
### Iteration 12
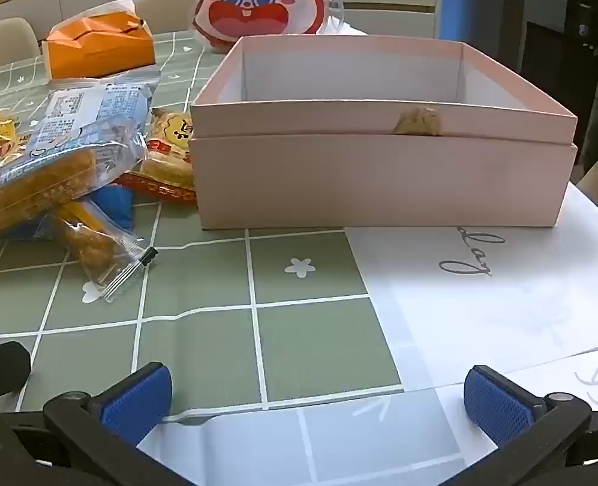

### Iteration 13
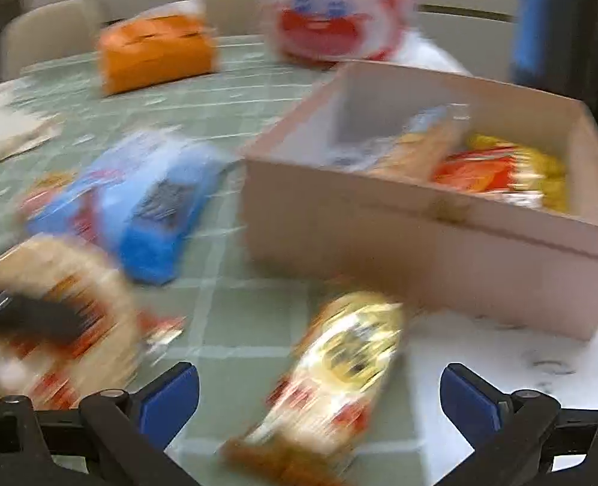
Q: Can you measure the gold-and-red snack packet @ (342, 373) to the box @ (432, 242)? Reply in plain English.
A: roughly 81 mm
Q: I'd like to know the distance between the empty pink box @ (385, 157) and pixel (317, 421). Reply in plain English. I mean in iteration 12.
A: About 126 mm, straight-line.
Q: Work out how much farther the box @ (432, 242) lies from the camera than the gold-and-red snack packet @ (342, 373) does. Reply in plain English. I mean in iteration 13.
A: About 46 mm further away.
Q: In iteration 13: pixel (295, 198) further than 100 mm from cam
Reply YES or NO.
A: YES
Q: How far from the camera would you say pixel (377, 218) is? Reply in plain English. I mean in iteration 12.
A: Close to 228 mm.
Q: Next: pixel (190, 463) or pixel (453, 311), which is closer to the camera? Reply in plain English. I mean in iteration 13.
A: It looks like pixel (190, 463) is nearer.
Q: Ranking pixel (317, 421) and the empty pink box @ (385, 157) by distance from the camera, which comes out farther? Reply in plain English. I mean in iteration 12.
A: Looks like the empty pink box @ (385, 157).
